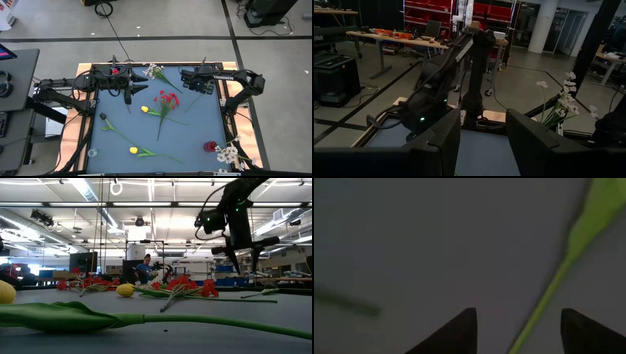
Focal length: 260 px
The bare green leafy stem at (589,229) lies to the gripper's right.
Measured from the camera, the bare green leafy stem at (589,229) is 16.4 cm away.
